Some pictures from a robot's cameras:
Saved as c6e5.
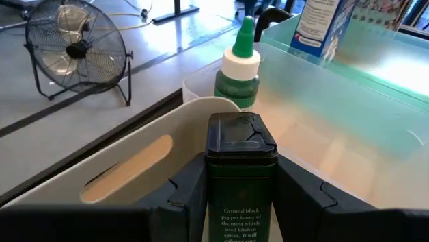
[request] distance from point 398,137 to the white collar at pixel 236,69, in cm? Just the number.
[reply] 19.4
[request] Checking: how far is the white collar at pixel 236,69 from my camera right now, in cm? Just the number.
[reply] 15.0
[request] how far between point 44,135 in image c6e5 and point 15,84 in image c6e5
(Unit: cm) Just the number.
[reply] 62.6
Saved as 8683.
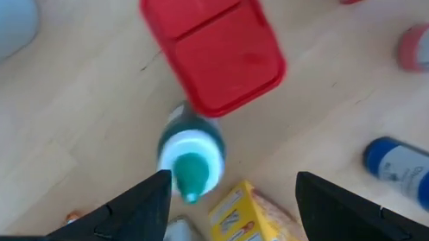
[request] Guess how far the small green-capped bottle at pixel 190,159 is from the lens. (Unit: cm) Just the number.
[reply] 11.3
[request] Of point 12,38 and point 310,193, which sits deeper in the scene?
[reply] point 12,38
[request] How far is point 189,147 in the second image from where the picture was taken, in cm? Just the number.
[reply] 11.4
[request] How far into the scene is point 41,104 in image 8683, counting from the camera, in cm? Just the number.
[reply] 20.1
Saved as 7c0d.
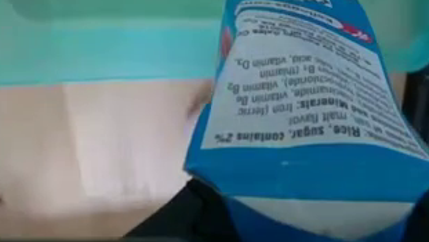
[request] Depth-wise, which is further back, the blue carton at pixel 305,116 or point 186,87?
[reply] point 186,87
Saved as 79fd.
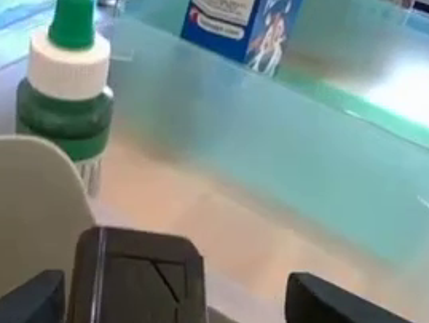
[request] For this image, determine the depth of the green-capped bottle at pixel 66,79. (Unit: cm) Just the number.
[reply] 16.2
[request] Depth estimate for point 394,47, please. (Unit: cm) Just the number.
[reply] 40.2
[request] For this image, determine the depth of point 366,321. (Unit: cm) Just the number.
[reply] 8.3
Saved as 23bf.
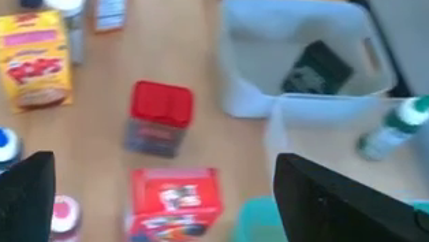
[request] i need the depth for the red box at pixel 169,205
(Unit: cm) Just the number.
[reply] 36.2
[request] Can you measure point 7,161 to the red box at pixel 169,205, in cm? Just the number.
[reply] 15.5
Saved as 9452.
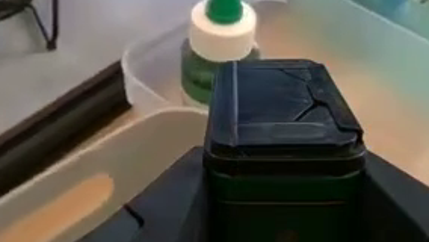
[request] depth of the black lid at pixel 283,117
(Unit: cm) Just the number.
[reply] 9.6
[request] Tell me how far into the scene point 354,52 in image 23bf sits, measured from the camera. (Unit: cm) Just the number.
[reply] 62.0
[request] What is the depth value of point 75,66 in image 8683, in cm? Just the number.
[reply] 19.7
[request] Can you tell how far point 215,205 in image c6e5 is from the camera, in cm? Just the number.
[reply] 9.1
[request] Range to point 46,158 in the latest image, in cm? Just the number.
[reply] 25.3
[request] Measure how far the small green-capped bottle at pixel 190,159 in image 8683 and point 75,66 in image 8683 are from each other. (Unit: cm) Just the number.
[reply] 13.5
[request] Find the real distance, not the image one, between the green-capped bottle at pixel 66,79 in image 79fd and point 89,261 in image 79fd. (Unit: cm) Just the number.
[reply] 7.0
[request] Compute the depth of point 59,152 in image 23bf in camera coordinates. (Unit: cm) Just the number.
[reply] 48.6
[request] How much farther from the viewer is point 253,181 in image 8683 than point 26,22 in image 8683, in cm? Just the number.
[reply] 5.1
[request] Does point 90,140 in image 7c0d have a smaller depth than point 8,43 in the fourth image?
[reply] Yes.
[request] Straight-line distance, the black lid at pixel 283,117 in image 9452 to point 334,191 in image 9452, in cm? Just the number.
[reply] 1.7
